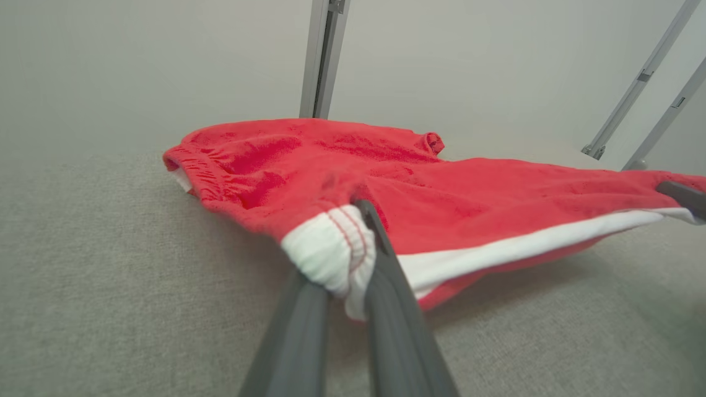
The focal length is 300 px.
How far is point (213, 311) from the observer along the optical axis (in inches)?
5.97

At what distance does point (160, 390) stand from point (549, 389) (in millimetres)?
184

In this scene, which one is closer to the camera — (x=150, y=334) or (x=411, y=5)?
(x=150, y=334)

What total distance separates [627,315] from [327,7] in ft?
1.84

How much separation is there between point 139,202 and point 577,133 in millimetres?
1227

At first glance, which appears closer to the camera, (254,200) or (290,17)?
(254,200)

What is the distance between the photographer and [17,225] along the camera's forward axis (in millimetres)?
169

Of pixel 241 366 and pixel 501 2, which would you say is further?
pixel 501 2

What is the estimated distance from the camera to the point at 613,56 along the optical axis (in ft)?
2.73

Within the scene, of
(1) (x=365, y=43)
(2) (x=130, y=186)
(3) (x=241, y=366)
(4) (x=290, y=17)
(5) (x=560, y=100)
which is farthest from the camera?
(5) (x=560, y=100)

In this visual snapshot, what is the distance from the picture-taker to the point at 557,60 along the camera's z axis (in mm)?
763

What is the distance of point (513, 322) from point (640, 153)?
4.041 feet

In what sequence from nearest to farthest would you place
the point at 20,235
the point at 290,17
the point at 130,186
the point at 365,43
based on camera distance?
the point at 20,235 < the point at 130,186 < the point at 290,17 < the point at 365,43

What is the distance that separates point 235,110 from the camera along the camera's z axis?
1.796 ft

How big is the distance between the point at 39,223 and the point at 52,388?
110 mm

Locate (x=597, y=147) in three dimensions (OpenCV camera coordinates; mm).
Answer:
(905, -187, 1089)

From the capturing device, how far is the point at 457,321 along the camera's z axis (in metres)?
0.17

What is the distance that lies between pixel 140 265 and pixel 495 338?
0.20 metres

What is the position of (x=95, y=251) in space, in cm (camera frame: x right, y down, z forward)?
(-14.4, 2.9, 16.6)

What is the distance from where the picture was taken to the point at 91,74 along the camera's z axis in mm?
432

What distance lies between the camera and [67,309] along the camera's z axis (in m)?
0.14

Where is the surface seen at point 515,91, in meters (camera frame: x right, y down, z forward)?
(0.426, -0.279, 0.779)

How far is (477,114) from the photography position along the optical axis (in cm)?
77.8
